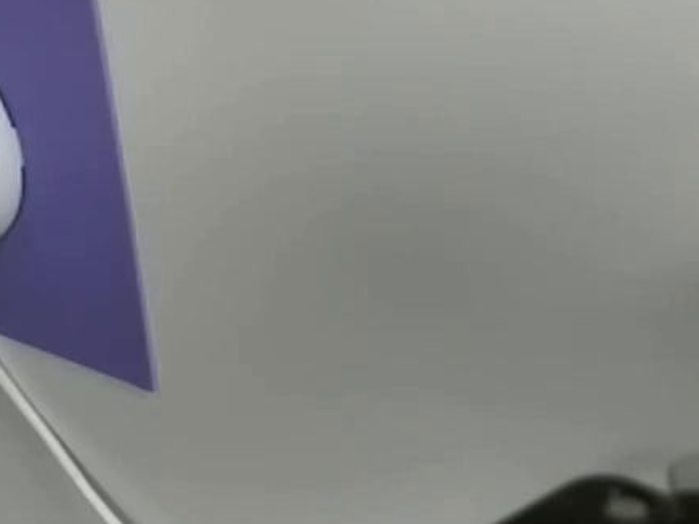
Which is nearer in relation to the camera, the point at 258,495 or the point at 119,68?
the point at 119,68

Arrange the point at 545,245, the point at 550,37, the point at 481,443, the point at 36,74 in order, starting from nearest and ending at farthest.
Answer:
1. the point at 550,37
2. the point at 545,245
3. the point at 481,443
4. the point at 36,74

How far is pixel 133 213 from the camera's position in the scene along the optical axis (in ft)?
1.805

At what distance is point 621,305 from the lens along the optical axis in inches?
16.85

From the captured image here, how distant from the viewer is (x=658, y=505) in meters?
0.118

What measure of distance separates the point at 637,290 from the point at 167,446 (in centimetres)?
29.3

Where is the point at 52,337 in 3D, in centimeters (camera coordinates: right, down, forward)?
(-14.5, 3.8, 62.8)

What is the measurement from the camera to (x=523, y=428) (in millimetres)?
484

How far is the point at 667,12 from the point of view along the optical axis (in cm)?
36.5

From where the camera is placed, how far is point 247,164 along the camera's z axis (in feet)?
1.632

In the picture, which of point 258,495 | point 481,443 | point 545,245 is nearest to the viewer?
point 545,245

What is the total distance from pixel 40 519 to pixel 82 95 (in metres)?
0.303

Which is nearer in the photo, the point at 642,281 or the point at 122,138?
the point at 642,281

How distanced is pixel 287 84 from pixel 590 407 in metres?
0.172

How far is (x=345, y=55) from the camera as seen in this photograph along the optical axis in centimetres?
44.4

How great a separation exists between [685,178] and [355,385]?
195mm

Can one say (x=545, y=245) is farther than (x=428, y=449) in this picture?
No

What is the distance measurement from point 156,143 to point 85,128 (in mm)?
38

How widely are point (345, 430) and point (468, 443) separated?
0.216ft

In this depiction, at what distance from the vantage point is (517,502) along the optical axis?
1.664 ft

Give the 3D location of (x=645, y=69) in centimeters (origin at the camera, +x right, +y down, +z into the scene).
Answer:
(9.7, -6.4, 37.9)

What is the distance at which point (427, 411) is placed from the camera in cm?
51.0

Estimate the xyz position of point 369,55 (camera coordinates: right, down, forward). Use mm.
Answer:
(8, -75, 438)
